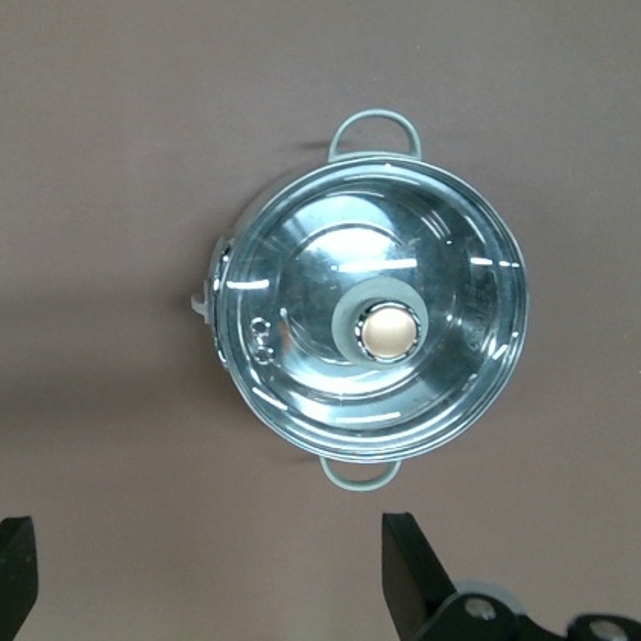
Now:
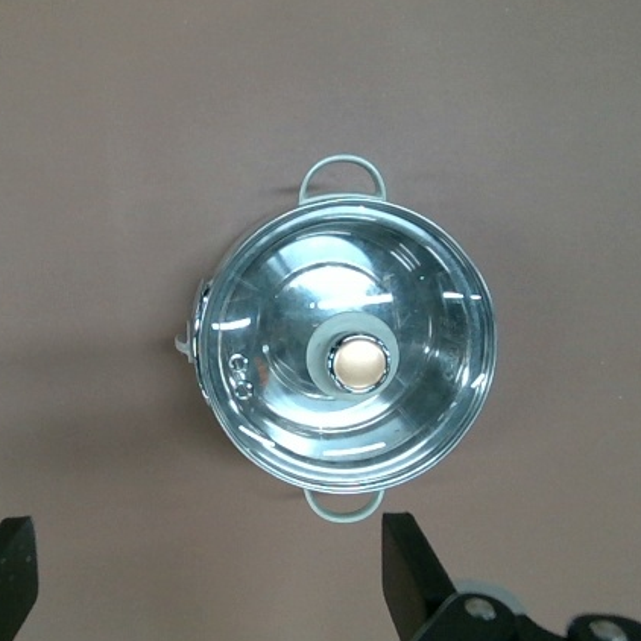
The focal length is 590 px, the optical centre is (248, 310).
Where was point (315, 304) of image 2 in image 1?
[336, 267]
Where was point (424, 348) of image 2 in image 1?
[446, 316]
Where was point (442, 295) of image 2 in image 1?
[470, 261]
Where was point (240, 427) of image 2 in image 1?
[258, 392]
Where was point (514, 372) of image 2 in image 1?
[535, 343]
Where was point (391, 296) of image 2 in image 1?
[415, 261]
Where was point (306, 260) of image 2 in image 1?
[329, 220]
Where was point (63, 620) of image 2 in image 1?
[68, 576]
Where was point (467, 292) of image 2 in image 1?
[499, 260]
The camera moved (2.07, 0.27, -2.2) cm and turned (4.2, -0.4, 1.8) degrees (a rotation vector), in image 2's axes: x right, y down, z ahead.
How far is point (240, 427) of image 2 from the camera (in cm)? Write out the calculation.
Match in image 1: (258, 392)
Lens distortion: small
Without the rotation = (258, 392) rotated by (-4.2, 0.4, -1.8) degrees = (266, 436)
Shift in x = 266 - 240 = 26 px
Pixels from centre = 266 - 248 = 18 px
Depth = (focal length * move right - pixels from centre * move ahead) / shift = (590 * 2.07 - 18 * (-2.2)) / 26 = (1221.3 - (-39.6)) / 26 = 1260.9 / 26 = 48.5 cm
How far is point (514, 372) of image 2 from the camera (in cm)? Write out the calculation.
Match in image 1: (535, 343)
Lens distortion: small
Without the rotation = (535, 343) rotated by (-4.2, 0.4, -1.8) degrees = (544, 378)
Shift in x = 544 - 514 = 30 px
Pixels from centre = 544 - 248 = 296 px
Depth = (focal length * move right - pixels from centre * move ahead) / shift = (590 * 2.07 - 296 * (-2.2)) / 30 = (1221.3 - (-651.2)) / 30 = 1872.5 / 30 = 62.4 cm
